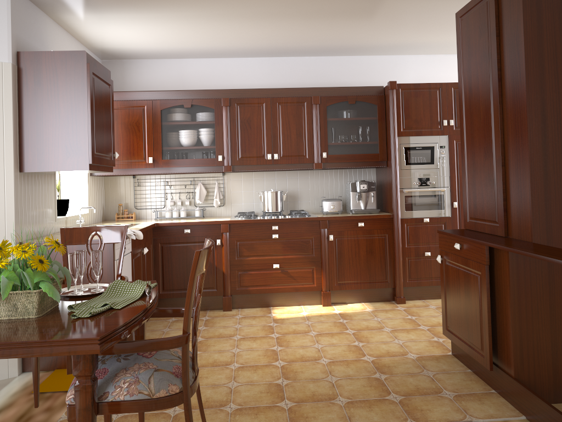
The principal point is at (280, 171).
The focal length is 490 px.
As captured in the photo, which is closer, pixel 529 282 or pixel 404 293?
pixel 529 282

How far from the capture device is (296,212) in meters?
4.57

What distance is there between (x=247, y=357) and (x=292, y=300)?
1.31 m

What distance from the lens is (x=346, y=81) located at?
201 inches

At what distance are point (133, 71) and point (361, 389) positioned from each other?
3752 mm

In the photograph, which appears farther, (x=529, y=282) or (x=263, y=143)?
(x=263, y=143)

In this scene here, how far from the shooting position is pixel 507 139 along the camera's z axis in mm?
2617

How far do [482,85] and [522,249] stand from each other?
107 centimetres

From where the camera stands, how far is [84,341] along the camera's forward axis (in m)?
1.24

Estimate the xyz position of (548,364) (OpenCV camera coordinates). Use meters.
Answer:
(1.32, 0.95, 2.40)

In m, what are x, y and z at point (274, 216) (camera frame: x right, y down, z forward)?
(-0.06, 0.41, 4.45)

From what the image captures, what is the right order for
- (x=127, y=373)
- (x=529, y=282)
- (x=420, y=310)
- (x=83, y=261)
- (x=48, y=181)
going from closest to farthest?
(x=127, y=373) → (x=83, y=261) → (x=529, y=282) → (x=48, y=181) → (x=420, y=310)

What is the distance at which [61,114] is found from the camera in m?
3.13

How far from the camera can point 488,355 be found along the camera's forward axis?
2.51 m

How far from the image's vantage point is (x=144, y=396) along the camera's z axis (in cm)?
144

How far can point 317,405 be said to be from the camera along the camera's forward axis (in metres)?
2.46

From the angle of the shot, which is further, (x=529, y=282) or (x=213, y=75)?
(x=213, y=75)

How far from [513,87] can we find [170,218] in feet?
11.3

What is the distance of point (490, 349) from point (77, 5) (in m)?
3.43

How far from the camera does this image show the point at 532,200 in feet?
7.92

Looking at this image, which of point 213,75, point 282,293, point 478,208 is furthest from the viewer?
point 213,75

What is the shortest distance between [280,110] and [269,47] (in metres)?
0.64

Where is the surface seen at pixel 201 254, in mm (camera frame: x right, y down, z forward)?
(-241, 251, 1476)
